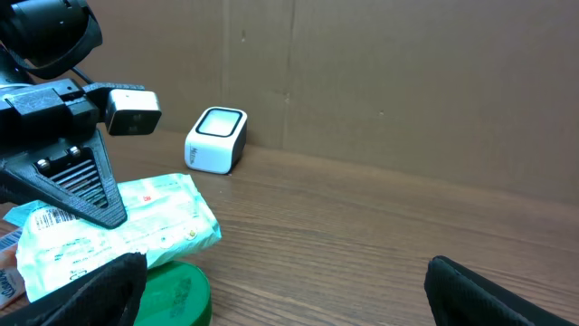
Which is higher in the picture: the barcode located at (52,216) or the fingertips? the barcode located at (52,216)
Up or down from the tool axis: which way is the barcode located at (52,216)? down
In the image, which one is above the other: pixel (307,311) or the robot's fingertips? the robot's fingertips
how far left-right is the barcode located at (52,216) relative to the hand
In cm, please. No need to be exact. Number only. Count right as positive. -16
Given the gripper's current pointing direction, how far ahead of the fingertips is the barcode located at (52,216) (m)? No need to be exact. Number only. 0.09
